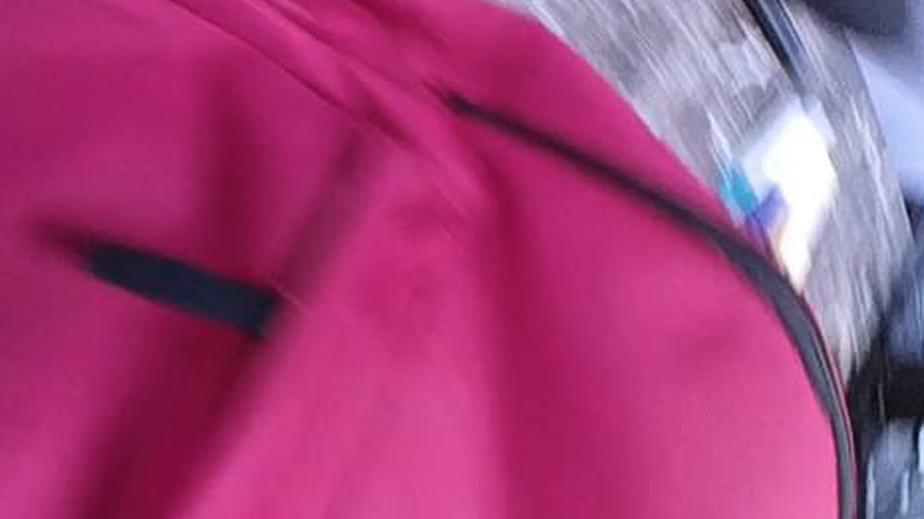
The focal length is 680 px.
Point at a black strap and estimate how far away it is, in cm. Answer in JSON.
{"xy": [177, 285], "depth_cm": 16.0}
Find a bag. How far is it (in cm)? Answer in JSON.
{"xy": [241, 321], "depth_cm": 16.6}
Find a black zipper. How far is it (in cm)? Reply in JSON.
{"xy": [744, 255], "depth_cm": 17.7}
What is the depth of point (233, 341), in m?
0.166
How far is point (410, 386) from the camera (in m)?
0.195
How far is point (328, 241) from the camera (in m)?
0.174
